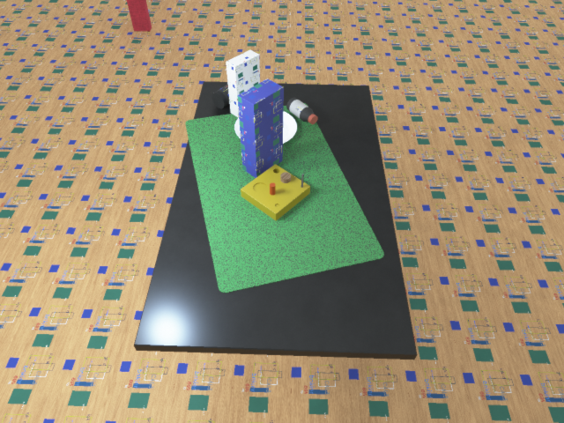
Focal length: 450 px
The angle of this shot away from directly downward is 42°.
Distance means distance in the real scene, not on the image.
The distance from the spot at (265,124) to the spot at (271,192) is 6.9 inches.
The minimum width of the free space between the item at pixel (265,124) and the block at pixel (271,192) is 0.6 inches.
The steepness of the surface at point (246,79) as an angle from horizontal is 90°.
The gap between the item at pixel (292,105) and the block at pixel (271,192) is 9.0 inches.
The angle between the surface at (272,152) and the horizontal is 90°.
